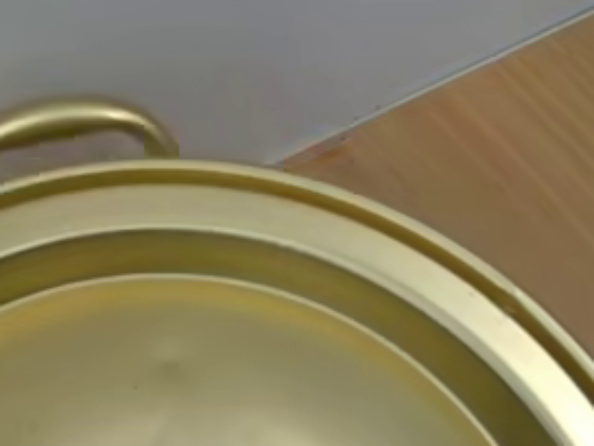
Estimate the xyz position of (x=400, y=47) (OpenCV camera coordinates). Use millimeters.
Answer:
(31, -54, 272)

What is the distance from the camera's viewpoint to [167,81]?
0.221 metres

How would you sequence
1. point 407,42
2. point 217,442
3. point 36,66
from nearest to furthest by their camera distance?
point 217,442 < point 36,66 < point 407,42

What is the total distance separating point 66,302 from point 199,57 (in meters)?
0.094

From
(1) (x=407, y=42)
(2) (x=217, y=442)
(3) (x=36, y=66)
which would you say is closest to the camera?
(2) (x=217, y=442)

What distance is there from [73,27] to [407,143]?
13.8 cm

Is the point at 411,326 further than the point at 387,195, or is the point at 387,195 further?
the point at 387,195

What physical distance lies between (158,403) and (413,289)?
47mm

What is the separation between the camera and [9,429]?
13.8 centimetres

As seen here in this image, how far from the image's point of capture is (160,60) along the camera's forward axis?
0.213 m

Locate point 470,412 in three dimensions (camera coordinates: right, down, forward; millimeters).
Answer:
(29, 32, 142)

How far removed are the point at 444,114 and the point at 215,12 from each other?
0.116m

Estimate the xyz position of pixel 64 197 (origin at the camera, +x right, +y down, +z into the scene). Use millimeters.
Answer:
(-40, -4, 143)

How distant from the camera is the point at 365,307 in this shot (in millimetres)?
145

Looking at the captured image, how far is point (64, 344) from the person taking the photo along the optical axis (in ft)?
0.472

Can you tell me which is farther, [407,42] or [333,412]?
[407,42]

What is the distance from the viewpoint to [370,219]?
14.6 cm

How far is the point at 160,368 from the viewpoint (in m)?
0.144

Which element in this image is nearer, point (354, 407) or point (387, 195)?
point (354, 407)

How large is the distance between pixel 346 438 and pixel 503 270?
5.61 inches

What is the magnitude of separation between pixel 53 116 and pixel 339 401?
0.285 feet

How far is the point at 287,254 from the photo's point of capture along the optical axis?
14.3cm

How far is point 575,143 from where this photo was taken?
29.8cm
